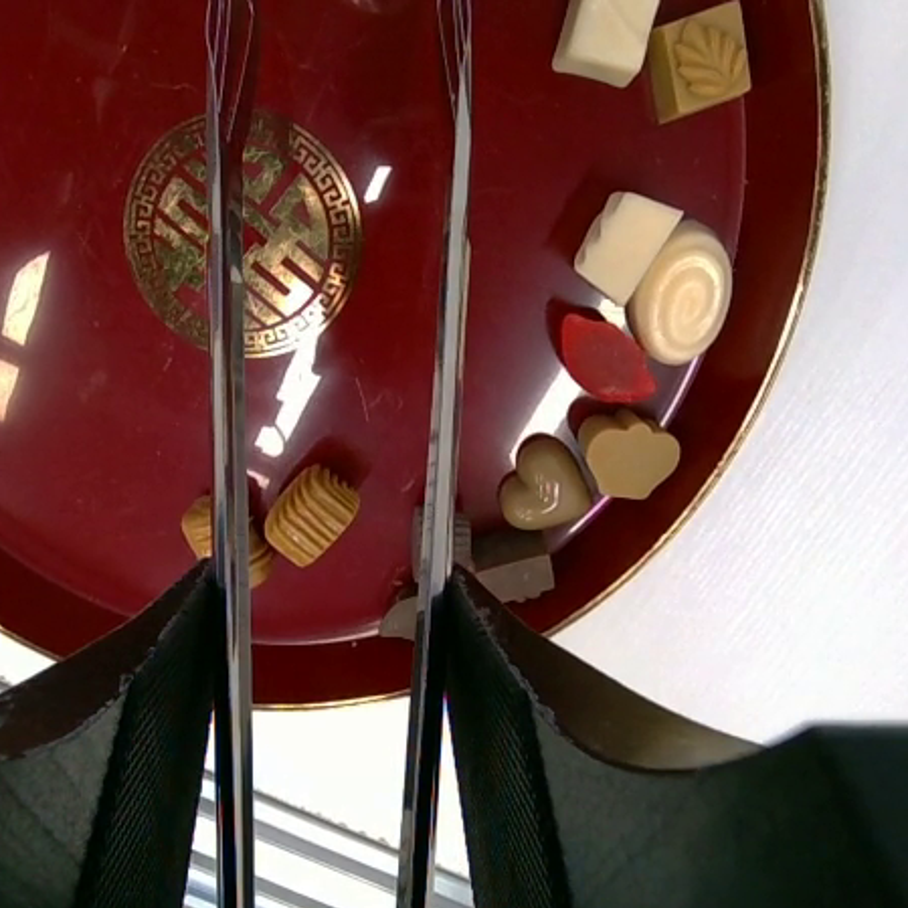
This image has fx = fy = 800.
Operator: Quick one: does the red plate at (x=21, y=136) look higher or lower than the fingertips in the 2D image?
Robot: In the 2D image, the red plate at (x=21, y=136) appears higher than the fingertips.
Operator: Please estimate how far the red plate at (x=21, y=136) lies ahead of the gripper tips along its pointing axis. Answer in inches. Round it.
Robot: Around 5 inches to go.
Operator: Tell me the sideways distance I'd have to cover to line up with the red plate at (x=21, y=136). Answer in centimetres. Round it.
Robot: Probably 9 centimetres left.
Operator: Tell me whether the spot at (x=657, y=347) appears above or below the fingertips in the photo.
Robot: The spot at (x=657, y=347) appears above the fingertips in the photo.
